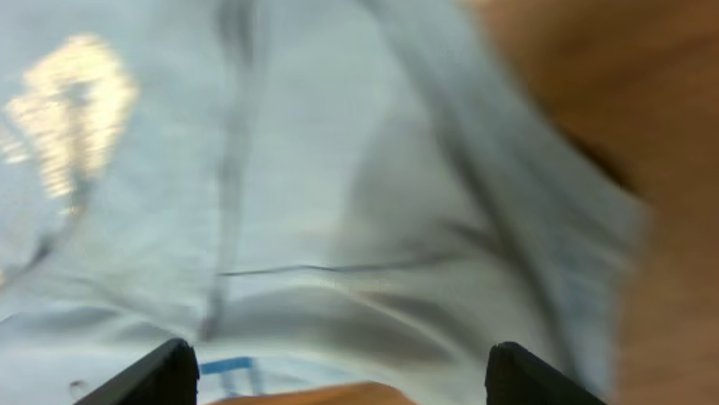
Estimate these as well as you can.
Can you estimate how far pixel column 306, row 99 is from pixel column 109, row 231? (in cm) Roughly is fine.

around 12 centimeters

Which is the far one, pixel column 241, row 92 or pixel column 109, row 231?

pixel column 109, row 231

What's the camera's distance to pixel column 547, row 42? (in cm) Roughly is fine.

around 14 centimeters

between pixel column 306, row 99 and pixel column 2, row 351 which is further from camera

pixel column 2, row 351

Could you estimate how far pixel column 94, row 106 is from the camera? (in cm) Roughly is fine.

around 19 centimeters

